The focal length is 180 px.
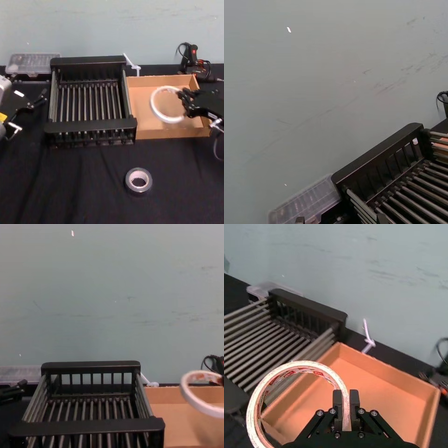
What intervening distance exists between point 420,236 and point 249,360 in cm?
37.9

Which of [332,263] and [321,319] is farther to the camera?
[332,263]

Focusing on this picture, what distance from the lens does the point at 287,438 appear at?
0.847 ft

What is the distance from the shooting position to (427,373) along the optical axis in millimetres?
367

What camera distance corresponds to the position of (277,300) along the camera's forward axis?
1.447 feet

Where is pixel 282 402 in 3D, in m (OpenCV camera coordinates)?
(-0.079, 0.098, 0.270)

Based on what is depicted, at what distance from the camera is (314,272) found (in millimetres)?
475

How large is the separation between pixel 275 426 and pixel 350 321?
0.982ft

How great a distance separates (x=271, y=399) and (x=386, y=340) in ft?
0.95

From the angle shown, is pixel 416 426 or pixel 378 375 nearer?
pixel 416 426

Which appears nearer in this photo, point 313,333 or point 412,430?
point 412,430

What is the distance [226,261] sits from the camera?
72.5cm

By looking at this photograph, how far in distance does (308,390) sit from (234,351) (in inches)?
7.12

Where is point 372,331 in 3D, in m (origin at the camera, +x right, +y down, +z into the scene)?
(0.090, -0.011, 0.451)

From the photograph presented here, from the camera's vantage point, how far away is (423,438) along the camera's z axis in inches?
9.16

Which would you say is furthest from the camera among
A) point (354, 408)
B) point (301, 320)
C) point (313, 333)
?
point (301, 320)

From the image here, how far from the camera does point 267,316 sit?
45.9 cm

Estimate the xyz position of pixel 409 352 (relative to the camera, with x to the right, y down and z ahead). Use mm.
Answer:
(169, 37, 415)

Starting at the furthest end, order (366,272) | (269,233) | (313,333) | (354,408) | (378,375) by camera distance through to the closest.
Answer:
(269,233), (313,333), (366,272), (378,375), (354,408)

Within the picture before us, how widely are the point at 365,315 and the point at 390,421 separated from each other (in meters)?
0.24

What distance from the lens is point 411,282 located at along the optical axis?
1.122 feet

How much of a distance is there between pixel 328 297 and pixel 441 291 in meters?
0.27

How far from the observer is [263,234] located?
1.732 feet
